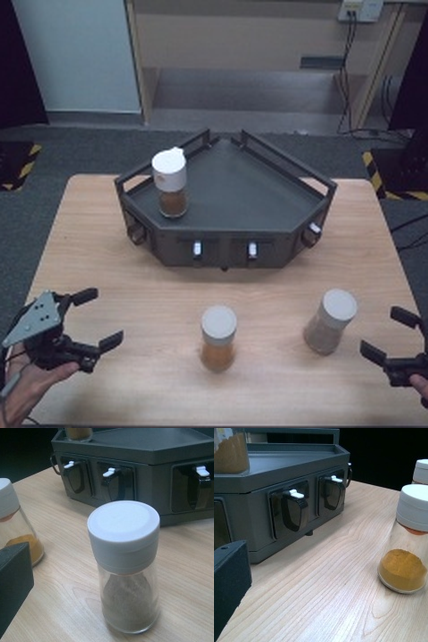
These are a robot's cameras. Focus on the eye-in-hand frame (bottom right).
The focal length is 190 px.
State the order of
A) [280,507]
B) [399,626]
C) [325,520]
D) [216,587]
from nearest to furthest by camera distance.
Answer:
1. [216,587]
2. [399,626]
3. [280,507]
4. [325,520]

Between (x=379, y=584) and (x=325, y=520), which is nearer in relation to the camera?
(x=379, y=584)

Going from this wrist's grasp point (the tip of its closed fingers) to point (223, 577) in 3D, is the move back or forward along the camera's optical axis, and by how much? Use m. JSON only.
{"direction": "back", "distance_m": 0.040}

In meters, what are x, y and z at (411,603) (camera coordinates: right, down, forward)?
(0.117, 0.089, 0.249)

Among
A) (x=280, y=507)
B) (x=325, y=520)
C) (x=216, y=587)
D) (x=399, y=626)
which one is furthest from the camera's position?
(x=325, y=520)

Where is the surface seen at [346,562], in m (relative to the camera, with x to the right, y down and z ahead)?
(0.042, 0.045, 0.320)

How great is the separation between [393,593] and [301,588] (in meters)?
0.13

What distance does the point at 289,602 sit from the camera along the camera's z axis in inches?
9.43

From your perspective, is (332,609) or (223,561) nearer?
(223,561)

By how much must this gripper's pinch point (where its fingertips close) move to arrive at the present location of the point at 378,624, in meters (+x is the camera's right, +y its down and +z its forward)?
(0.056, 0.094, 0.105)

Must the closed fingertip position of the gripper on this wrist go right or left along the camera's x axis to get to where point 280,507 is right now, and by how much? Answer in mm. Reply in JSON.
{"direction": "left", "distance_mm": 73}

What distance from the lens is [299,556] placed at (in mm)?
327

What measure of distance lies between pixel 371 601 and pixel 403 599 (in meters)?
0.04

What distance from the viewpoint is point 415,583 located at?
0.843 ft

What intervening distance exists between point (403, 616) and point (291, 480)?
246 mm

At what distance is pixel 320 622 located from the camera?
21.5cm

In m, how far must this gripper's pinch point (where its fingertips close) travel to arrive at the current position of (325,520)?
0.32

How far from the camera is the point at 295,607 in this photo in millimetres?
233

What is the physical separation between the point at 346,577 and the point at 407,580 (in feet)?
0.27

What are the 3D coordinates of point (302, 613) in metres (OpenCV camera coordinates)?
(-0.021, 0.092, 0.226)

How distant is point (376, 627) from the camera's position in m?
0.22

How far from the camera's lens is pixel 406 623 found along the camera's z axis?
22.3 centimetres

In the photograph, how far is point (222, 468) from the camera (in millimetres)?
266

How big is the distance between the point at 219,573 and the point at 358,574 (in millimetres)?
246

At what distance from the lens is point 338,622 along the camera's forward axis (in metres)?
0.22

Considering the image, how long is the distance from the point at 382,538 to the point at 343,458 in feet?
0.60

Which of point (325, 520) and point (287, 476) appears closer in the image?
point (287, 476)
